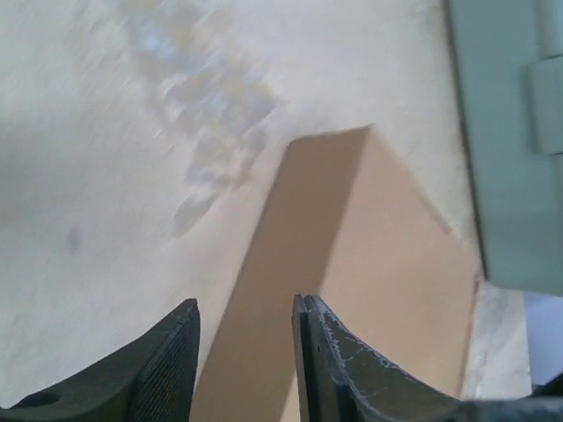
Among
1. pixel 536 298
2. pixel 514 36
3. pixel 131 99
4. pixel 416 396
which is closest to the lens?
pixel 416 396

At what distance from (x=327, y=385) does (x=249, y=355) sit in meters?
0.150

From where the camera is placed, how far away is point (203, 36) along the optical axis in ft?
0.869

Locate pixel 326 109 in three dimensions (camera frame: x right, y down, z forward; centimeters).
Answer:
(3.2, -7.4, 34.7)

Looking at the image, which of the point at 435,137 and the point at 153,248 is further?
the point at 435,137

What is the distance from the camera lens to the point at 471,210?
54.4 centimetres

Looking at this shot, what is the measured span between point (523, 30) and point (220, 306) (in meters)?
0.408

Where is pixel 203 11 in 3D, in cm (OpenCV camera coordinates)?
(-4.4, -11.1, 26.6)

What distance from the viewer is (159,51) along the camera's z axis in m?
0.243

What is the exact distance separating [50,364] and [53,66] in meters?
0.125

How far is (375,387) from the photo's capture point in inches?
3.11

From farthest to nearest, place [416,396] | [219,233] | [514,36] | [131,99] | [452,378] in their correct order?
1. [514,36]
2. [452,378]
3. [219,233]
4. [131,99]
5. [416,396]

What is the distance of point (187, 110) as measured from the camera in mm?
254

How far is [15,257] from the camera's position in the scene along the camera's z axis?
185mm

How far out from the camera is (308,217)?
262 mm

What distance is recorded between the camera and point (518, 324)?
2.153ft

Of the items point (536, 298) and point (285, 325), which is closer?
point (285, 325)

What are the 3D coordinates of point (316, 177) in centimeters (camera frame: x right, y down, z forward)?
(2.0, -1.9, 27.7)

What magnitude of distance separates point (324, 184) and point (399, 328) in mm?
98

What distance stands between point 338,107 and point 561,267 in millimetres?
316

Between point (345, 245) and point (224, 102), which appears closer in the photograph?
point (345, 245)

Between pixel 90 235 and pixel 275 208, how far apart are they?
4.41 inches

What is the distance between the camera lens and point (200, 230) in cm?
25.5
